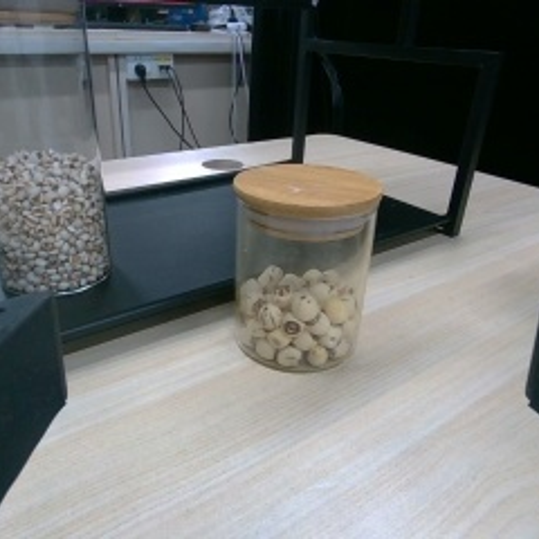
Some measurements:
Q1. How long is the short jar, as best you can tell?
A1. 4.0 inches

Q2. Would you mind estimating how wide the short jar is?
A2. 2.5 inches

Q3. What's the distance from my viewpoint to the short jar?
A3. 8.4 inches

